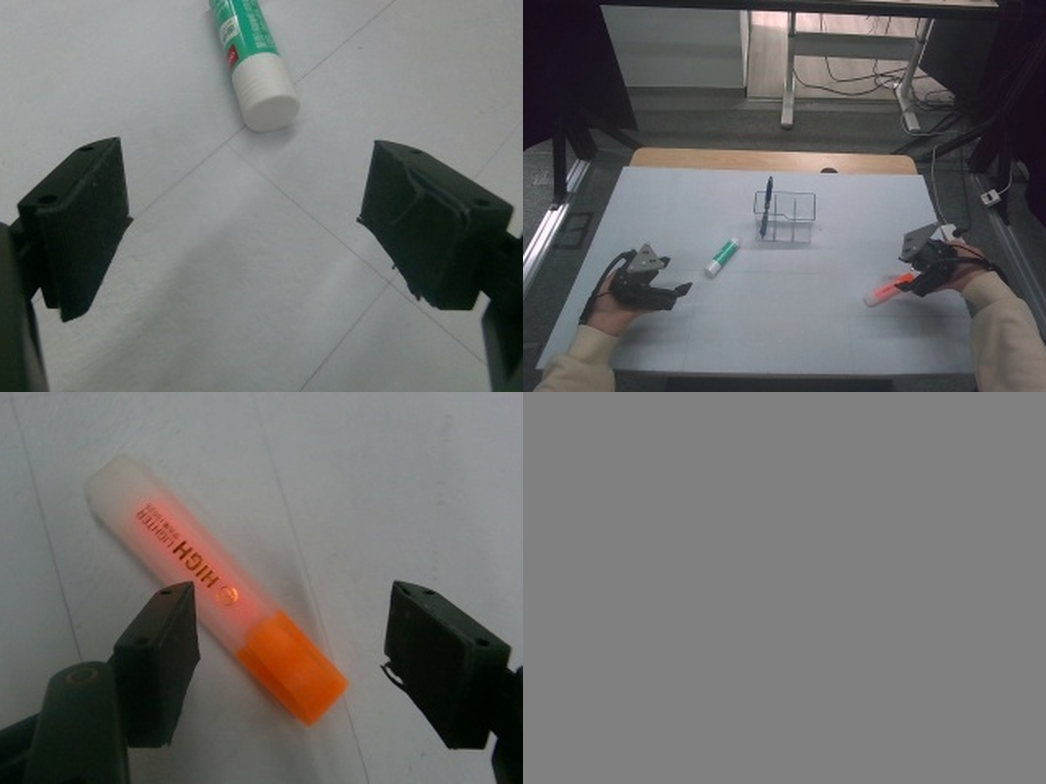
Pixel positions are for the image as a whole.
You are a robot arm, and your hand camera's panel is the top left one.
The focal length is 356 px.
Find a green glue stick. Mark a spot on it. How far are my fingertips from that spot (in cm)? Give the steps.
Where the fingertips would meet: at (237, 181), depth ≈ 10.8 cm
Green glue stick: at (252, 56), depth ≈ 15.9 cm
Forward = object depth - fingertip depth = 15.9 - 10.8 = 5.1 cm
Right of the fingertips ≈ 0.9 cm
Down from the fingertips ≈ -5.8 cm
Distance = sqrt(forward^2 + right^2 + down^2) = sqrt(5.1^2 + 0.9^2 + (-5.8)^2) = 7.8 cm
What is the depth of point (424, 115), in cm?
17.1
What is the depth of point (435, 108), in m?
0.172
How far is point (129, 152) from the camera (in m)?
0.169
